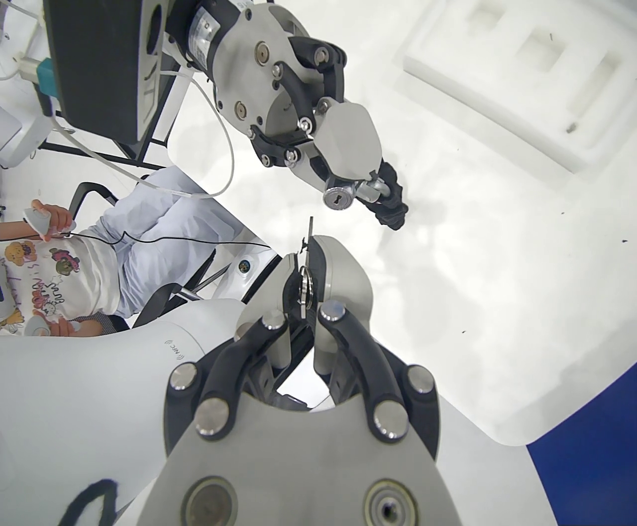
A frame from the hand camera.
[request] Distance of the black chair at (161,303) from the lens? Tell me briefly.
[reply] Roughly 0.690 m from the viewpoint.
